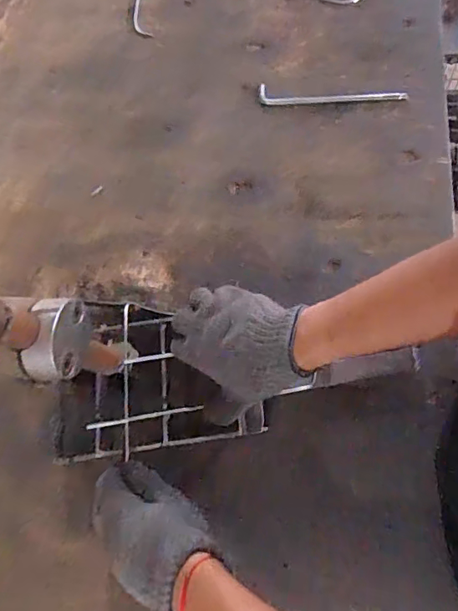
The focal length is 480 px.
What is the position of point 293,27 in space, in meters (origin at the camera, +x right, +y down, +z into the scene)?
(0.102, -0.431, 0.685)

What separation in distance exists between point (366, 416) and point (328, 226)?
0.765 ft

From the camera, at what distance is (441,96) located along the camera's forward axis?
623mm

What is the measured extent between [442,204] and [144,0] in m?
0.553

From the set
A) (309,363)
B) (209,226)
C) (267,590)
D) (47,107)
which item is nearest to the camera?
(309,363)

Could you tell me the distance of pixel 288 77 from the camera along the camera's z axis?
66.8 centimetres

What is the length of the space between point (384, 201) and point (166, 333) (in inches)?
12.38

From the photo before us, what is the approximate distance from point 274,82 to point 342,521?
57.1cm

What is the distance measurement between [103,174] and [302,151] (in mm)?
272

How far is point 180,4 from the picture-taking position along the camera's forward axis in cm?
71.6

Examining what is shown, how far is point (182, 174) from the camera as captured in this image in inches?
25.70

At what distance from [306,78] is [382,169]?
0.185 meters

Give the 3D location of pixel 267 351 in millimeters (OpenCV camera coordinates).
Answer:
(40, 37, 453)

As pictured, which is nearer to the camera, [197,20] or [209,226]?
[209,226]

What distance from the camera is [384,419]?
53.5 cm

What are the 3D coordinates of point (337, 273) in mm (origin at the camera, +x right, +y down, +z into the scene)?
(137, -44, 580)

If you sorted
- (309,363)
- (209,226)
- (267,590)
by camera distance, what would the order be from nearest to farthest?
(309,363), (267,590), (209,226)

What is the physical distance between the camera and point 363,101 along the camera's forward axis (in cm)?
63.1

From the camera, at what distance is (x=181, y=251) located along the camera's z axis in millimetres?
620

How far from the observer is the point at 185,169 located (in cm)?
65.5

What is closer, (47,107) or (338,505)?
(338,505)

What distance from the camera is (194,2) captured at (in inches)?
28.17

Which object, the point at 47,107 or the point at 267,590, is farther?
the point at 47,107
